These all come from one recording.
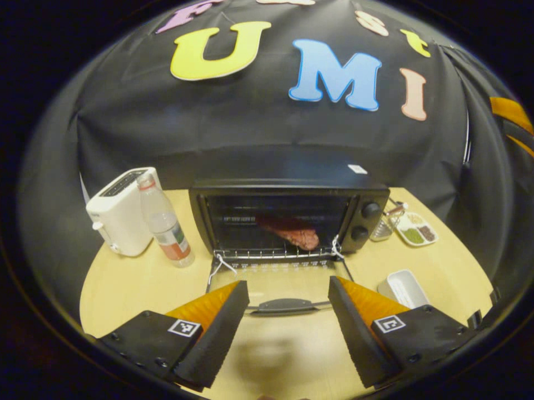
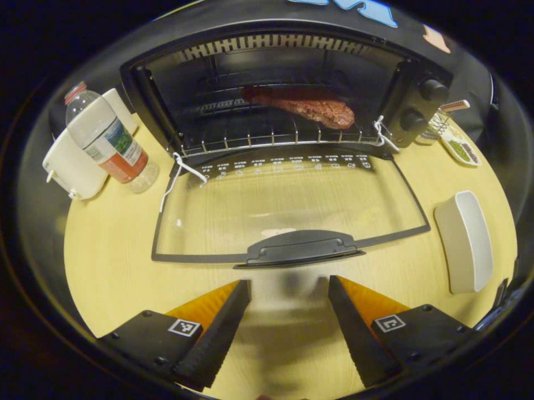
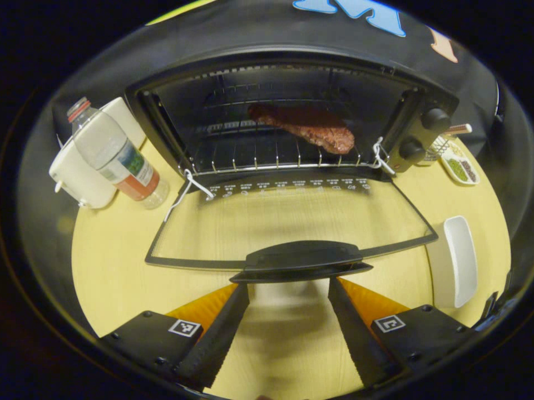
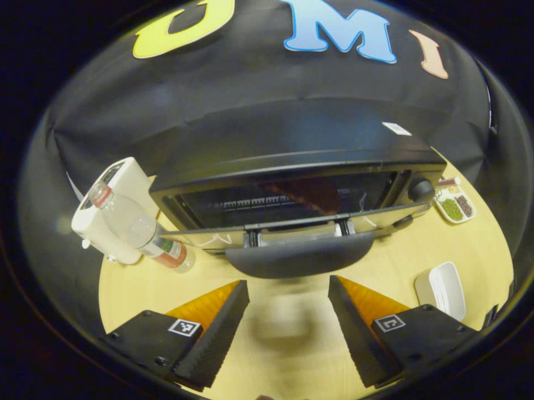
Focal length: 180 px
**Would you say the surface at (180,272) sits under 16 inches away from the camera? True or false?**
true

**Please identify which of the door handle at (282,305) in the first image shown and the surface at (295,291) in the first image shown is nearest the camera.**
The door handle at (282,305) in the first image shown, I think.

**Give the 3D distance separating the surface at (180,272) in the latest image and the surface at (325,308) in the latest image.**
It comes to 9.3 inches.

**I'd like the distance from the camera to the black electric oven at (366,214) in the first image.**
It's 11.4 inches away.

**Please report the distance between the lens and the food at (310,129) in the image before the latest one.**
I'd say 7.0 inches.

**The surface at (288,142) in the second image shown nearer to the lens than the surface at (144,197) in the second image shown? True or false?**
true

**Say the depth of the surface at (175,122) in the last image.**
The camera is 17.0 inches from the surface at (175,122) in the last image.

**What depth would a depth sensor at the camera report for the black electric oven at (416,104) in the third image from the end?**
The depth is 4.9 inches.

